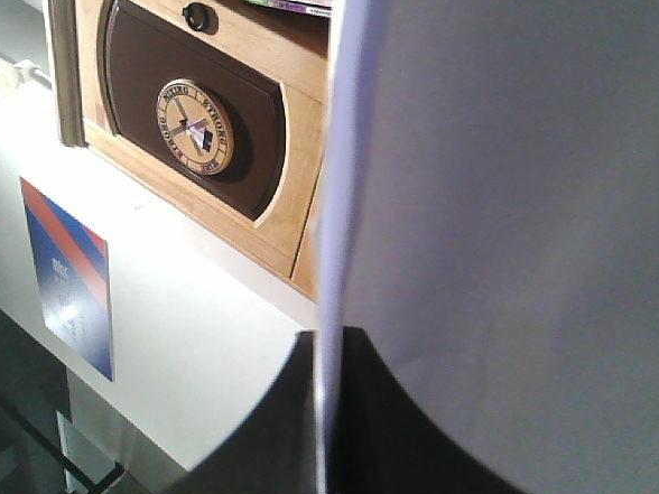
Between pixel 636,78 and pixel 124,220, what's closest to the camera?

Pixel 636,78.

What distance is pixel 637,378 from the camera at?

26.4 cm.

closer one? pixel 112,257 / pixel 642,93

Pixel 642,93.

